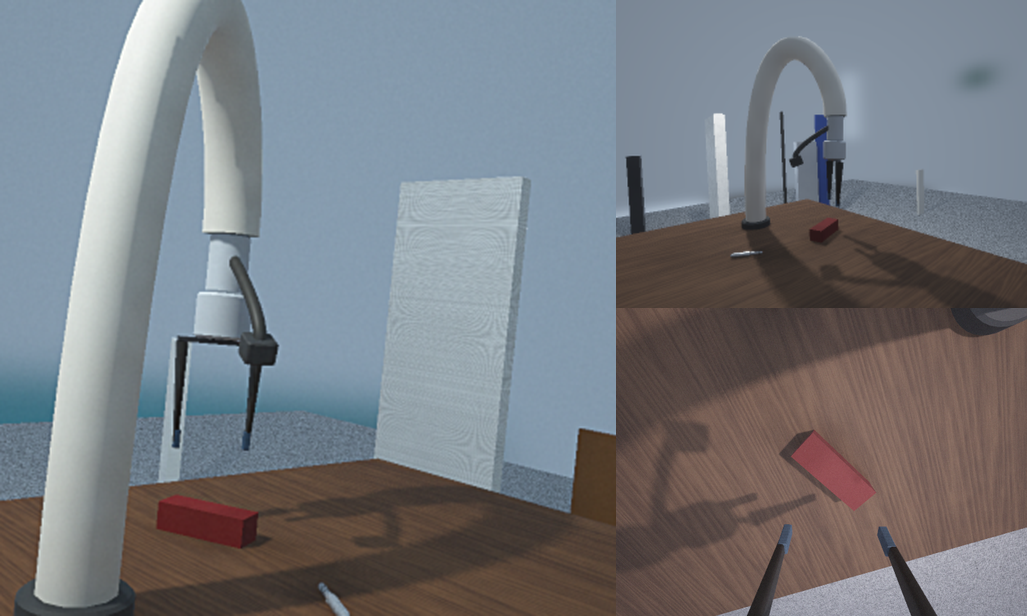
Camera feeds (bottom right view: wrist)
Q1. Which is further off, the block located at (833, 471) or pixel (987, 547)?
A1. pixel (987, 547)

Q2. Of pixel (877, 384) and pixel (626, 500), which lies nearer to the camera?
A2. pixel (877, 384)

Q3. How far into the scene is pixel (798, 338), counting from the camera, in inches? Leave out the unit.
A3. 6.4

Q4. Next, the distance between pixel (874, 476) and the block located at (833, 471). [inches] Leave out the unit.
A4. 2.7

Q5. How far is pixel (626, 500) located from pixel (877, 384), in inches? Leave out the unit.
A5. 14.8

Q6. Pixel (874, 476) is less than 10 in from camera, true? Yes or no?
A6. Yes.

